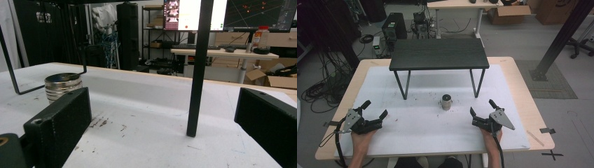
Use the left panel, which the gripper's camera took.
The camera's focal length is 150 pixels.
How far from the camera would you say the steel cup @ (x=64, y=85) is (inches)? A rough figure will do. about 7 in
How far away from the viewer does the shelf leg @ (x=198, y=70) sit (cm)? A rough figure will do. about 17 cm
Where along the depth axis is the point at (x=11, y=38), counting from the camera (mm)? about 1510 mm
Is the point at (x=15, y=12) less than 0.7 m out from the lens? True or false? false
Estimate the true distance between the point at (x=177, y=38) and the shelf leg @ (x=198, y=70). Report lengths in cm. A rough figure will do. about 310 cm
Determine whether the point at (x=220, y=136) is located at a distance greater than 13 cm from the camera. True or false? true
